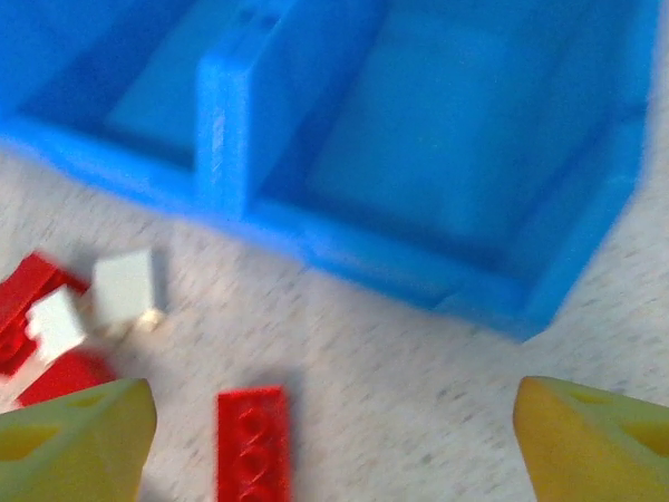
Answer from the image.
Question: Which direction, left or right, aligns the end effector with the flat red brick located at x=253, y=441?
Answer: Pretty sure it's left.

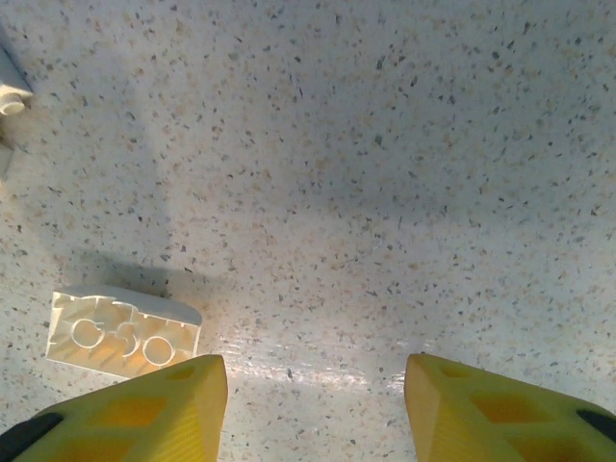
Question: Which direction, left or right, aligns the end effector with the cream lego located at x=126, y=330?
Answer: Pretty sure it's left.

